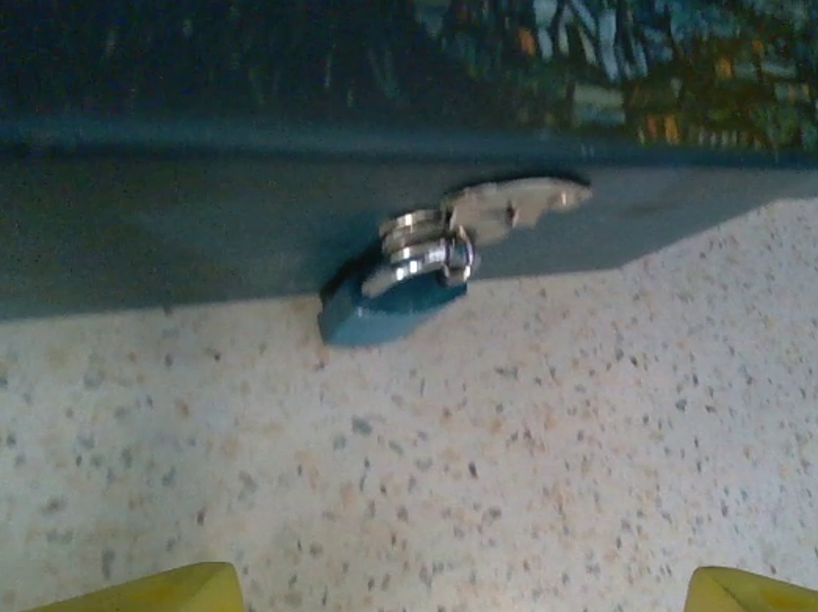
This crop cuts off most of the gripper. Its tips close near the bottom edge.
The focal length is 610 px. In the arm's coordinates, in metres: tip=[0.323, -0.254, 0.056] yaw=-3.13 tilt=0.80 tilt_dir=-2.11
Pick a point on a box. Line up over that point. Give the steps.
Box: at (190, 204)
Going straight down, the gripper lands at: (367, 563)
Error right in the image ≈ -0.043 m
Error up in the image ≈ 0.047 m
Image right, in the arm's axes = (cos(yaw), sin(yaw)) = (cos(-3.13), sin(-3.13)) = (-1.000, -0.012)
Image up, in the arm's axes = (-sin(yaw), cos(yaw)) = (0.012, -1.000)
Move = error right × image right + error up × image up = -0.043 × (-1.000, -0.012) + 0.047 × (0.012, -1.000) = (0.044, -0.046) m
Target = tip + move = (0.323, -0.254) + (0.044, -0.046) = (0.367, -0.300) m
Length of the move = √(0.044² + (-0.046)²) = 0.064 m
Lined up already (within 0.02 m)? 0.064 ≥ 0.02, so no
